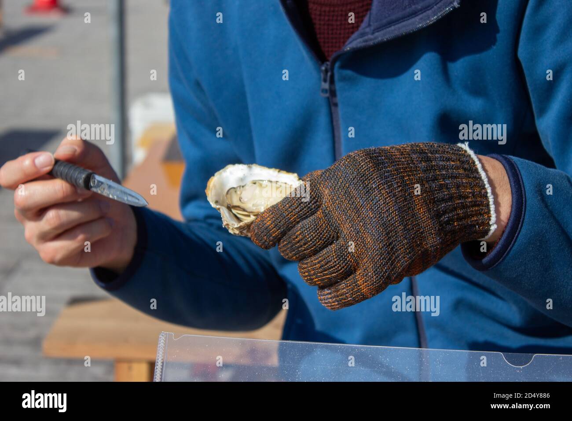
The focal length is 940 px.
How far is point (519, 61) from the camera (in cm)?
96.3
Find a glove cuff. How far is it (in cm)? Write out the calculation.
Position in the image: (486, 188)
Edges: (467, 142), (493, 231)
Size in pixels = sqrt((493 - 467)**2 + (231 - 142)**2) = 93 px
Real size ~ 8.8 cm
Distance from the camera = focal length * real size / size in pixels = 940 * 8.8 / 93 = 88.9 cm
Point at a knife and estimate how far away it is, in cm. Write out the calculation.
Position in the image: (93, 182)
Edges: (25, 152), (148, 204)
Size in pixels = sqrt((148 - 25)**2 + (204 - 152)**2) = 134 px
Real size ~ 13.4 cm
Distance from the camera = focal length * real size / size in pixels = 940 * 13.4 / 134 = 94.0 cm
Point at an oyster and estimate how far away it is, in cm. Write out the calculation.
Position in the image: (247, 193)
Edges: (213, 206), (296, 174)
Size in pixels = sqrt((296 - 213)**2 + (206 - 174)**2) = 89 px
Real size ~ 9.4 cm
Distance from the camera = focal length * real size / size in pixels = 940 * 9.4 / 89 = 99.3 cm
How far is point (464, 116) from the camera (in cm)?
99.4
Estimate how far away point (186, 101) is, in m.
1.164
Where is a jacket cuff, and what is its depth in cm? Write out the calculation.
Position in the image: (510, 227)
Edges: (484, 270), (519, 170)
Size in pixels = sqrt((519 - 484)**2 + (270 - 170)**2) = 106 px
Real size ~ 10.0 cm
Distance from the camera = focal length * real size / size in pixels = 940 * 10.0 / 106 = 88.7 cm
